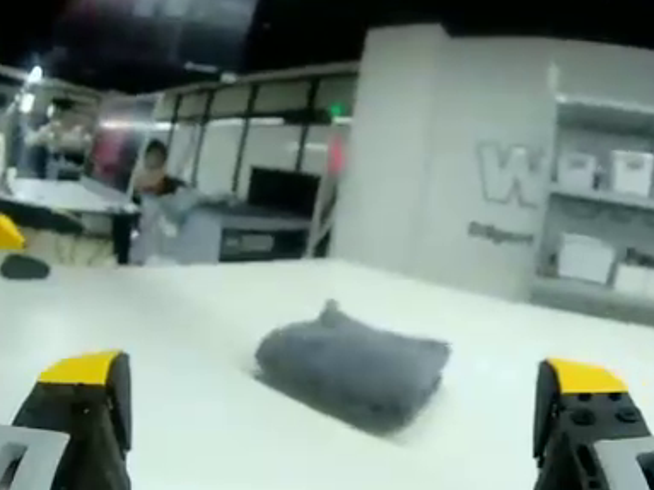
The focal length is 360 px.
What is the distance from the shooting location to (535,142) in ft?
8.454

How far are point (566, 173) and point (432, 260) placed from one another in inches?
54.96

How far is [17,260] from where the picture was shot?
470mm

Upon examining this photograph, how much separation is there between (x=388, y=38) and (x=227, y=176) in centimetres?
278.2

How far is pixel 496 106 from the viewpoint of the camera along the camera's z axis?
2748mm

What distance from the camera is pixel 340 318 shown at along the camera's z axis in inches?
18.87

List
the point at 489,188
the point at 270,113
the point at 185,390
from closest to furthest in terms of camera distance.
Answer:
the point at 185,390 < the point at 489,188 < the point at 270,113

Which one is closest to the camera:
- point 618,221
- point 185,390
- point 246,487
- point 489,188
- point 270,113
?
point 246,487

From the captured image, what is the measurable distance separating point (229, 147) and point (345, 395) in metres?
4.821

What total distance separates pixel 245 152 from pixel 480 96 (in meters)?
3.051

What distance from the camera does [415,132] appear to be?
118.66 inches

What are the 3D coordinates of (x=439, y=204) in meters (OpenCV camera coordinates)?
(0.971, -0.337, 3.011)

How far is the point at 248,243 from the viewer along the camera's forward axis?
8.750 feet

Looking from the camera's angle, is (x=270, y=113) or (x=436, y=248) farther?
(x=270, y=113)

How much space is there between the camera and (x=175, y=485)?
210mm

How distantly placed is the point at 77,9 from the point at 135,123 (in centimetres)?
40.6

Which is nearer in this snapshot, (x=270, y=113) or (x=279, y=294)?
(x=279, y=294)

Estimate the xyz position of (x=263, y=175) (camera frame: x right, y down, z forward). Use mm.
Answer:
(-711, -781, 3991)

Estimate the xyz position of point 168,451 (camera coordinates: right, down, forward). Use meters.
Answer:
(-0.128, 0.177, 0.246)

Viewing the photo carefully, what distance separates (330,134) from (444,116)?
4.821 ft

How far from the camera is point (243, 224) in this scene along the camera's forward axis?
257.7 centimetres

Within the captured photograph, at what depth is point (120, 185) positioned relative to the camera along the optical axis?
0.695 metres

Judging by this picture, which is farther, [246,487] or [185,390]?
[185,390]
